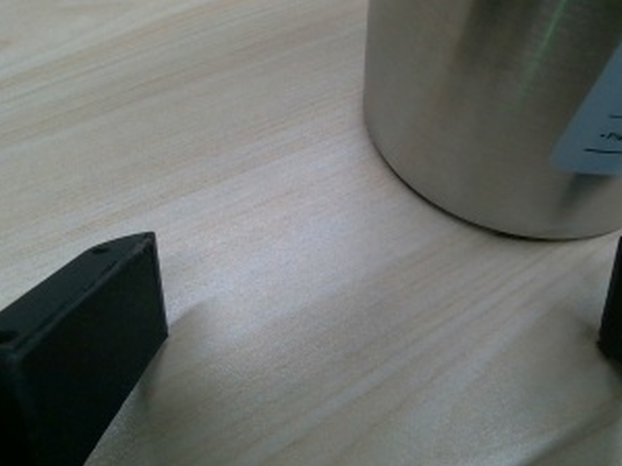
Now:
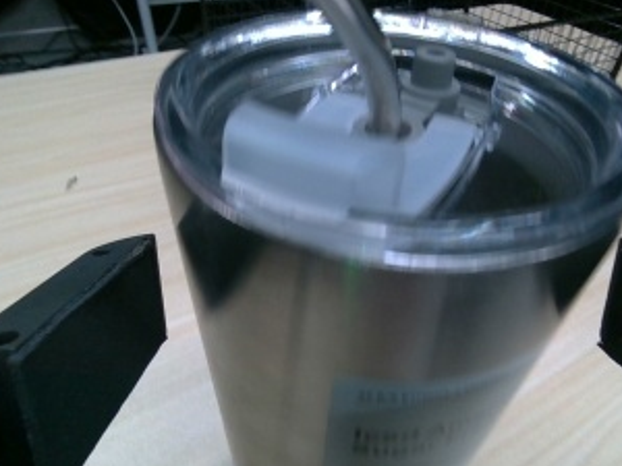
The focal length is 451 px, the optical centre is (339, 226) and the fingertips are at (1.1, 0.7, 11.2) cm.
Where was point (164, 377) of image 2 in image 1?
[236, 42]
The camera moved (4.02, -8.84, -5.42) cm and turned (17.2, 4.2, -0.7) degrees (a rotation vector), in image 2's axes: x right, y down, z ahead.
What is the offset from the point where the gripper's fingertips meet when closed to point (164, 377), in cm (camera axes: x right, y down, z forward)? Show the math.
Match in image 1: (236, 42)
Lens distortion: small
Without the rotation = (236, 42) rotated by (-17.2, -4.2, 0.7) degrees = (210, 183)
Disparity in y = 183 − 377 = -194 px
Pixels from centre = 183 − 226 = -43 px
Depth = (focal length × move down − pixels from centre × move ahead) ÷ disparity = (451 × (-8.84) − (-43) × (-5.42)) ÷ (-194) = (-3986.84 − 233.06) ÷ (-194) = -4219.9 ÷ (-194) = 21.8 cm
Right of the camera = (x − centre x) × depth ÷ focal length = (164 − 339) × 21.8 ÷ 451 = -8.5 cm
Down from the camera = (y − centre y) × depth ÷ focal length = (377 − 226) × 21.8 ÷ 451 = 7.3 cm
Offset = (right, down, depth) − fingertips = (-8.5, 7.3, 21.8) − (1.1, 0.7, 11.2) = (-9.6, 6.6, 10.6) cm
Would the fingertips close on that exact spot? no
